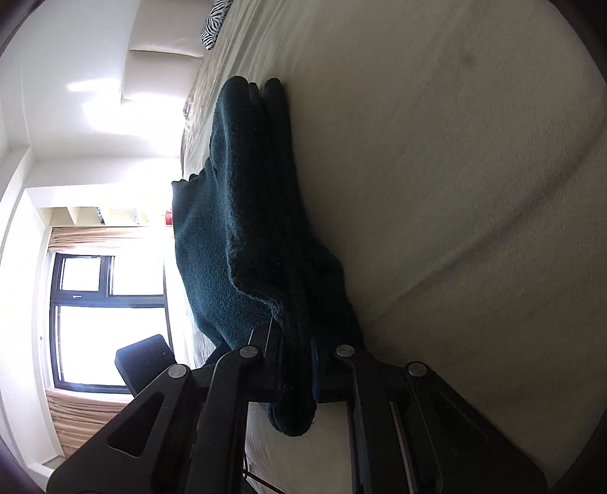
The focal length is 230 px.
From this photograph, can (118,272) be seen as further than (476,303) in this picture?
Yes

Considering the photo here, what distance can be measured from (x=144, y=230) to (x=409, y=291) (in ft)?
8.971

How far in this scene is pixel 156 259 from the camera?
2.338 meters

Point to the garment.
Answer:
(235,227)

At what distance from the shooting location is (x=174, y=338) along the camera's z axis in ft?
6.475

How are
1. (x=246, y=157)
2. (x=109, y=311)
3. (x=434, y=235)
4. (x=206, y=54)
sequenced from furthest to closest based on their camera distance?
(x=109, y=311)
(x=206, y=54)
(x=246, y=157)
(x=434, y=235)

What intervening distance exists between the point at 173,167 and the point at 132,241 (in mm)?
929

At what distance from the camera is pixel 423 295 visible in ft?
0.308

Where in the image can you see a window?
(106,315)

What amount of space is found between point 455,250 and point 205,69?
1531 millimetres

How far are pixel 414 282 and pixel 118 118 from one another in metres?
2.268

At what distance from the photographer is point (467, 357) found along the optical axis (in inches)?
2.88

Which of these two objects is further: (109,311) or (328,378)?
(109,311)

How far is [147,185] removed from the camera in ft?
6.037

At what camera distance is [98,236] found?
6.156 feet

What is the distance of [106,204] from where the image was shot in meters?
1.729

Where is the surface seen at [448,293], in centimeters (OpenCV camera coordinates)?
(6.3, 2.0, 8.4)

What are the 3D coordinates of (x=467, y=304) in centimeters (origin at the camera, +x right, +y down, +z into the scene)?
(6.9, 2.4, 7.6)

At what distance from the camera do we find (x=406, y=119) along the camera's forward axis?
3.69 inches
